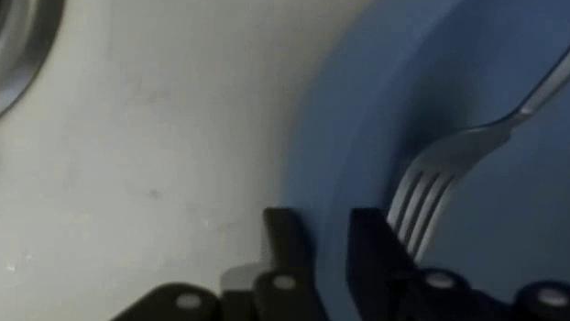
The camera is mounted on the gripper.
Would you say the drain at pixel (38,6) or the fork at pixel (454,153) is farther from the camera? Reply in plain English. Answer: That would be the fork.
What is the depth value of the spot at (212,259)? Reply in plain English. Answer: It's 23.7 centimeters away.
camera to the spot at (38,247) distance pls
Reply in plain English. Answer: 20.5 centimeters, roughly.
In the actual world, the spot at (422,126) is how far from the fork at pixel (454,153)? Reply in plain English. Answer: Around 1.5 centimeters.
